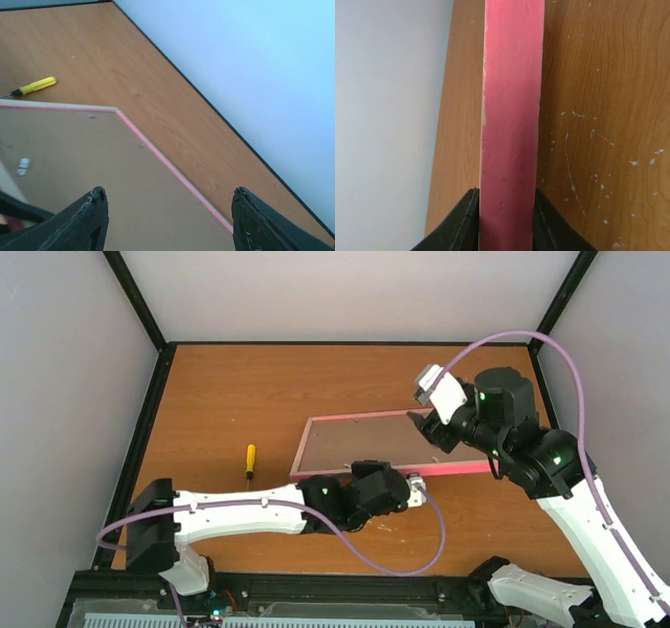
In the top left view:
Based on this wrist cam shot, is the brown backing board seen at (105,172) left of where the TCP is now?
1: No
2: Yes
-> 2
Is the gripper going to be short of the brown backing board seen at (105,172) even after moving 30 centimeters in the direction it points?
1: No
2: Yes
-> 1
